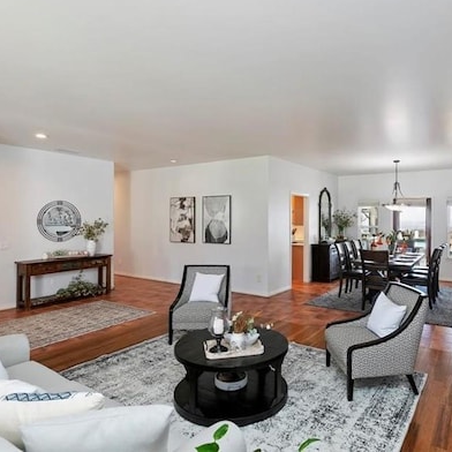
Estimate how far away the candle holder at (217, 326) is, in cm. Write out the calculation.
Opposite edges: (219, 306), (218, 352)
Real size ≈ 37.0 cm
Size in pixels = √((219 − 218)² + (352 − 306)²) = 46 px
Focal length ≈ 360 px
Distance from the camera = focal length × real size / size in pixels = 360 × 37.0 / 46 = 289.6 cm
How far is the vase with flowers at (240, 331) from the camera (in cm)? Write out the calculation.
Opposite edges: (241, 311), (241, 350)
Real size ≈ 31.6 cm
Size in pixels = 350 − 311 = 39 px
Distance from the camera = focal length × real size / size in pixels = 360 × 31.6 / 39 = 291.7 cm
